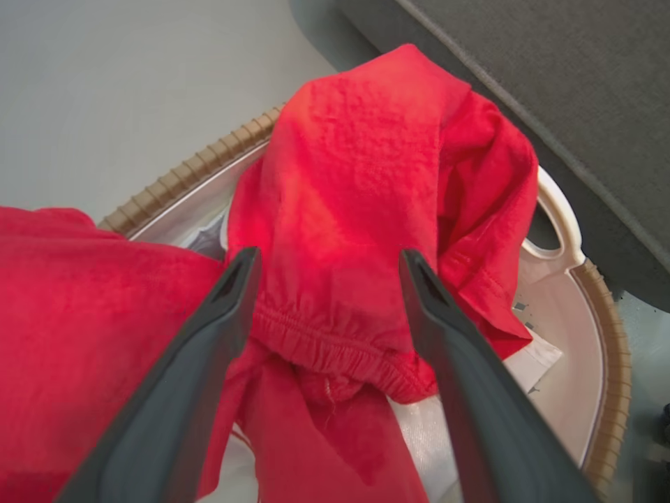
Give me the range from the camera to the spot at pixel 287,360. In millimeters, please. 141 mm
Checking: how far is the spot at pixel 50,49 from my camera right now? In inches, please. 11.6 in
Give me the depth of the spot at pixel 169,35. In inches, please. 13.2 in
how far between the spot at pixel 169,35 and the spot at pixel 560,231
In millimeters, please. 394 mm
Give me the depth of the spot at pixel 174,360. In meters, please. 0.068 m
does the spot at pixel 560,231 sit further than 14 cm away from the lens Yep
